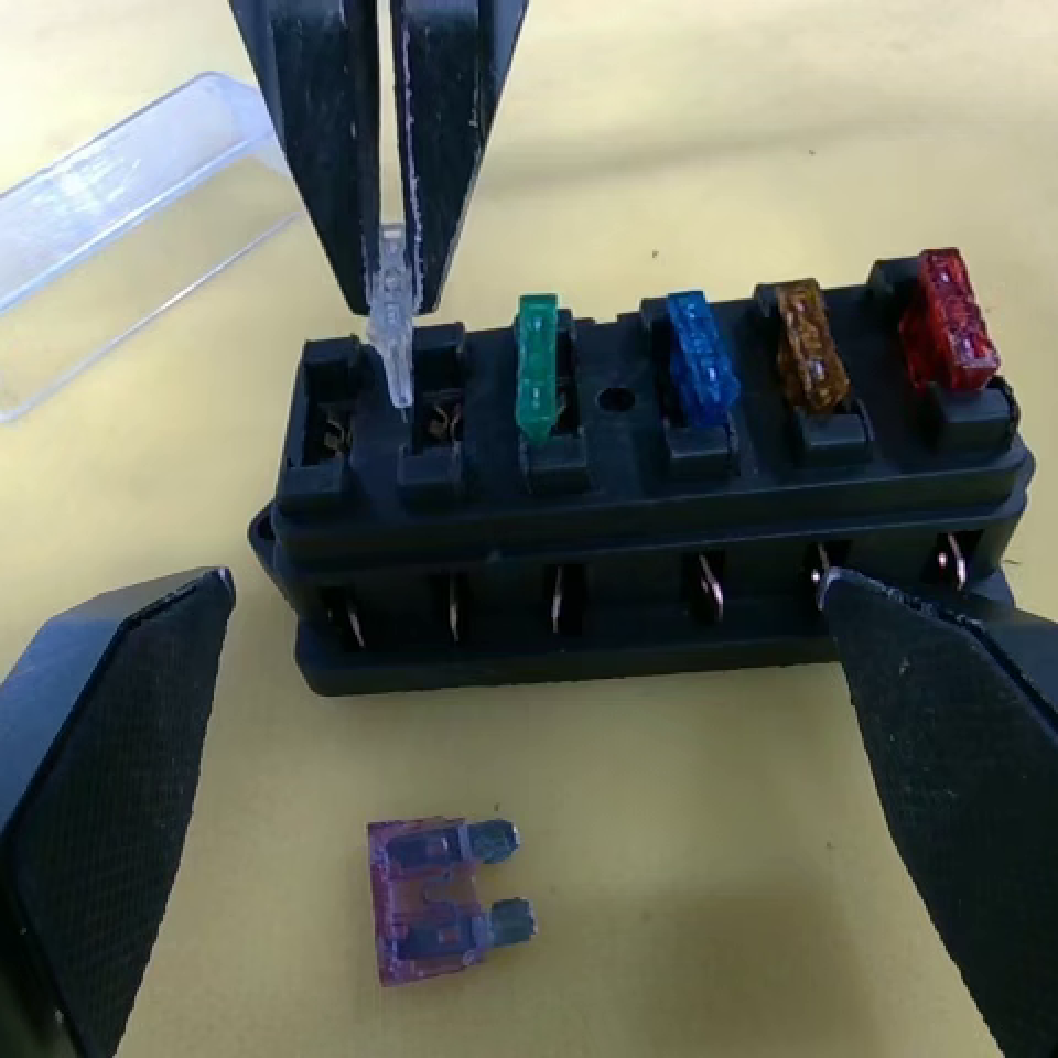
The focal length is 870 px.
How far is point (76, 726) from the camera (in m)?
0.07
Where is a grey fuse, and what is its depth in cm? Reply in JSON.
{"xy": [386, 322], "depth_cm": 10.0}
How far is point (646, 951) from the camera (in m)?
0.10
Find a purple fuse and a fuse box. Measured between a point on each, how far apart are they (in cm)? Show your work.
Purple fuse: at (444, 895), depth: about 10.4 cm
Fuse box: at (649, 519), depth: about 10.6 cm
Gap across the image: about 5.1 cm
Depth gap = 10.6 - 10.4 = 0.2 cm
Total distance = sqrt(gap across the image^2 + depth gap^2) = sqrt(5.1^2 + 0.2^2) = 5.1 cm
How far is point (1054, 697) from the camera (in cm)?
6.5
